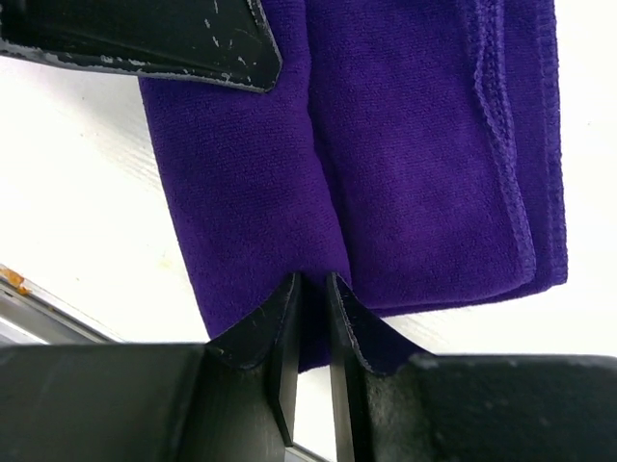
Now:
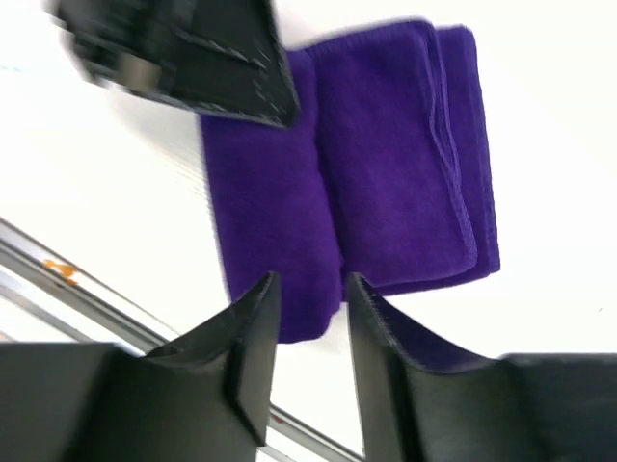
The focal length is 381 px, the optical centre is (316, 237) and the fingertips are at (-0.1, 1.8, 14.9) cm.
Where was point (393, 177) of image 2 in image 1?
[420, 158]
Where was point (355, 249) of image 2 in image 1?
[364, 260]
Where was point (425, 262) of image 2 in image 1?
[461, 277]
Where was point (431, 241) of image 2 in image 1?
[470, 248]
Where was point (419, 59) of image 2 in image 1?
out of view
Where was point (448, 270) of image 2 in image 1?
[493, 289]
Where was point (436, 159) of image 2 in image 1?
[481, 130]
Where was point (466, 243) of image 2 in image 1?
[520, 251]
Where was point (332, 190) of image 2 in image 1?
[333, 177]
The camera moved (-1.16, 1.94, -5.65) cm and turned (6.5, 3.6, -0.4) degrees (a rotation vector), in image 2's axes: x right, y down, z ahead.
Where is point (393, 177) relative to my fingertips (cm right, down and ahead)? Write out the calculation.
Same point in image 1: (420, 158)
Lens distortion: small
Without the rotation = (420, 158) rotated by (-6.5, -3.6, 0.4) degrees = (394, 204)
Parallax in y = 204 − 177 = 27 px
Pixels from centre = 204 − 237 = -33 px
Depth = (focal length × move down − pixels from centre × move ahead) ÷ parallax = (381 × 1.94 − (-33) × (-5.65)) ÷ 27 = (739.14 − 186.45) ÷ 27 = 552.69 ÷ 27 = 20.5 cm
Right of the camera = (x − centre x) × depth ÷ focal length = (393 − 316) × 20.5 ÷ 381 = 4.1 cm
Down from the camera = (y − centre y) × depth ÷ focal length = (177 − 237) × 20.5 ÷ 381 = -3.2 cm
Offset = (right, down, depth) − fingertips = (4.1, -3.2, 20.5) − (-0.1, 1.8, 14.9) = (4.2, -5.0, 5.6) cm
Between the fingers? no
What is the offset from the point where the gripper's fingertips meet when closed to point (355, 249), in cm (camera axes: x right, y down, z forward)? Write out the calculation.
Same point in image 1: (364, 260)
Lens distortion: small
Without the rotation = (364, 260) rotated by (-6.5, -3.6, 0.4) degrees = (340, 304)
Parallax in y = 304 − 249 = 55 px
Pixels from centre = 304 − 237 = 67 px
Depth = (focal length × move down − pixels from centre × move ahead) ÷ parallax = (381 × 1.94 − 67 × (-5.65)) ÷ 55 = (739.14 − (-378.55)) ÷ 55 = 1117.69 ÷ 55 = 20.3 cm
Right of the camera = (x − centre x) × depth ÷ focal length = (355 − 316) × 20.3 ÷ 381 = 2.1 cm
Down from the camera = (y − centre y) × depth ÷ focal length = (249 − 237) × 20.3 ÷ 381 = 0.6 cm
Offset = (right, down, depth) − fingertips = (2.1, 0.6, 20.3) − (-0.1, 1.8, 14.9) = (2.2, -1.2, 5.4) cm
Between the fingers? no
